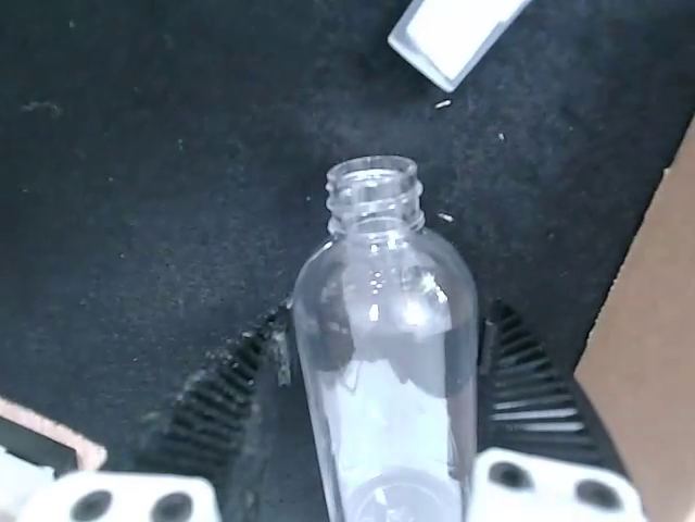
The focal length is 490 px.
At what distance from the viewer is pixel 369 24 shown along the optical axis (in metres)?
0.110

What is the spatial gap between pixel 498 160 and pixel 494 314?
39 mm

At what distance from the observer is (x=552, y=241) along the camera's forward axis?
13.5cm

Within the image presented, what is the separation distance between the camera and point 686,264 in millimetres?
113

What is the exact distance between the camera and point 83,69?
11.2 cm

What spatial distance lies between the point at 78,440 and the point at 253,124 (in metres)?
0.116

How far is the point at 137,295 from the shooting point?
0.448 ft

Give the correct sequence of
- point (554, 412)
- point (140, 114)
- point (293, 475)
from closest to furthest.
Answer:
point (554, 412), point (140, 114), point (293, 475)

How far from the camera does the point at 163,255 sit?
132 millimetres

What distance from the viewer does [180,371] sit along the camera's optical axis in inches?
5.81

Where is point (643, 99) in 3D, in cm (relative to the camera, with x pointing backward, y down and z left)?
(-12.0, -3.8, -7.3)

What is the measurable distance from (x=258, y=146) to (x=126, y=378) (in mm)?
82

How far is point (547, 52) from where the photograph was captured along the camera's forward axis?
0.114m

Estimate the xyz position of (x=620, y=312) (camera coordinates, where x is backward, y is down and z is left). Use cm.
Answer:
(-13.4, 1.5, -7.6)

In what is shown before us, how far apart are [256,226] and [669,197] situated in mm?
105

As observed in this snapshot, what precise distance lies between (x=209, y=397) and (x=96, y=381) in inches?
2.70

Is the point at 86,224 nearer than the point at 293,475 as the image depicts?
Yes

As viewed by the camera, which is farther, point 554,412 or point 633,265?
point 633,265

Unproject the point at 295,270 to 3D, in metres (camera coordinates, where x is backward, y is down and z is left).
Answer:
(-0.135, 0.004, 0.012)

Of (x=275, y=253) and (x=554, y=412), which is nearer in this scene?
(x=554, y=412)

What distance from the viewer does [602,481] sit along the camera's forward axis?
0.075m

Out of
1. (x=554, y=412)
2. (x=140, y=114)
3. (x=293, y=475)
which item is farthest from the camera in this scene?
(x=293, y=475)

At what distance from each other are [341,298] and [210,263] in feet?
0.145
